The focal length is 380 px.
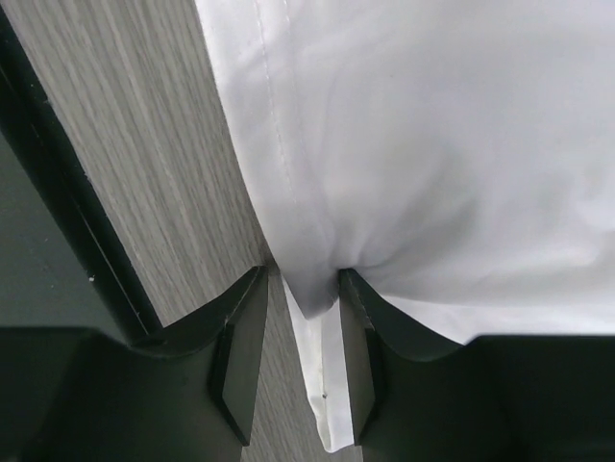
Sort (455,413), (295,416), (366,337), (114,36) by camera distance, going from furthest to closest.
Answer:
1. (295,416)
2. (114,36)
3. (366,337)
4. (455,413)

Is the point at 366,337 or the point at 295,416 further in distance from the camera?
the point at 295,416

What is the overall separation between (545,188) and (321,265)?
82 millimetres

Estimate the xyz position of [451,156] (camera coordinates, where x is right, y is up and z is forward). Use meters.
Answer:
(0.046, 0.024, 0.120)

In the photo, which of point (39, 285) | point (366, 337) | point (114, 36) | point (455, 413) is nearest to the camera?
point (455, 413)

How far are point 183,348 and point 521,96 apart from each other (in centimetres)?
11.2

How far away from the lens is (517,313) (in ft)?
0.515

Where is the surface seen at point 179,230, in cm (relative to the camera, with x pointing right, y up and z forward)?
(-5.0, 0.0, 14.3)

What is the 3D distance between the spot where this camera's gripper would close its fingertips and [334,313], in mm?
26

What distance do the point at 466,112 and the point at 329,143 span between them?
0.139ft

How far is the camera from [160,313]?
17.0 cm

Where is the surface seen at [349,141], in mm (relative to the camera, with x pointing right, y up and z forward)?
(13, 29, 120)

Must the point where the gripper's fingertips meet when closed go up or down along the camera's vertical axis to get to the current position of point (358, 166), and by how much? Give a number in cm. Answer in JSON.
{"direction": "up", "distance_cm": 3.9}

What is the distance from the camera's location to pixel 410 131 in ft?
0.383

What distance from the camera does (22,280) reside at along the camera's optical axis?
0.161 metres

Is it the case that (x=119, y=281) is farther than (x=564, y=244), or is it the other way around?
(x=119, y=281)

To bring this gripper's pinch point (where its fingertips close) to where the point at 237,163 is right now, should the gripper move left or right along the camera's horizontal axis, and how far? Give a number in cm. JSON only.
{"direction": "left", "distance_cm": 2.1}

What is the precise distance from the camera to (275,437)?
226 millimetres

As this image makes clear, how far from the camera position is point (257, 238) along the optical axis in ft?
0.472

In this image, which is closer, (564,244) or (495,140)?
(495,140)

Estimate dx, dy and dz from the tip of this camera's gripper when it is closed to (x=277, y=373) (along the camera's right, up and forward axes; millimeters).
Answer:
(-13, -55, 41)

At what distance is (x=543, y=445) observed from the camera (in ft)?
0.095

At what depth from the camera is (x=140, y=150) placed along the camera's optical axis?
0.126m

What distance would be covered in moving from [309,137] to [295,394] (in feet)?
0.466

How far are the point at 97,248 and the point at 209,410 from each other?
0.114 meters

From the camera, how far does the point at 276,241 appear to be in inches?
5.49

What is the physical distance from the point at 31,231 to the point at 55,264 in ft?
0.055
